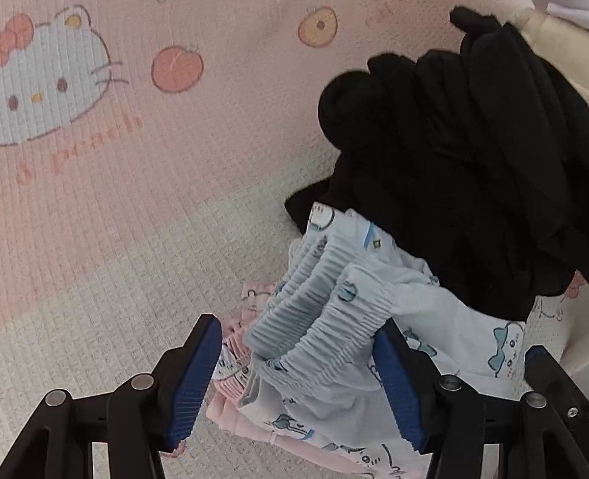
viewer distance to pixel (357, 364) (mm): 109
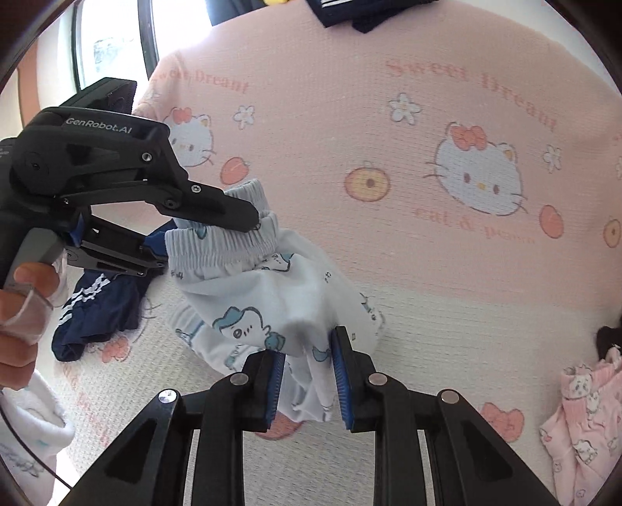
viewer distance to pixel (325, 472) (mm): 137
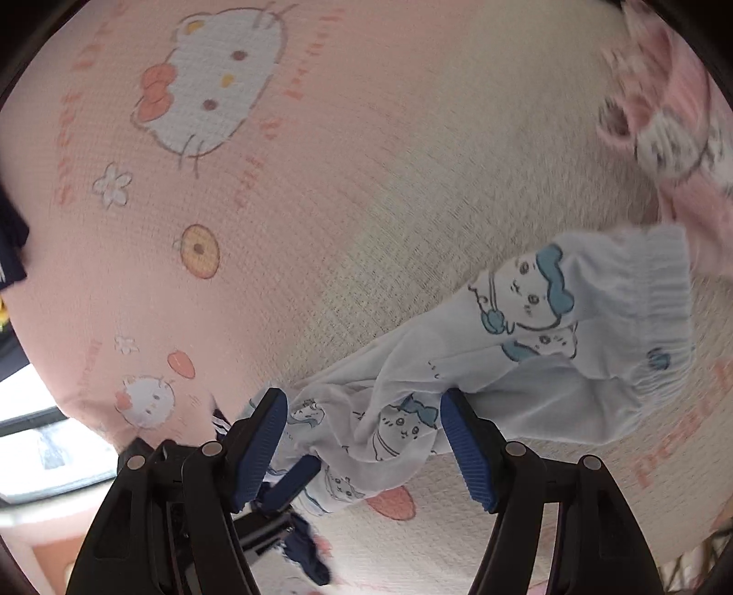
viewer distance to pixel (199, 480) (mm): 56
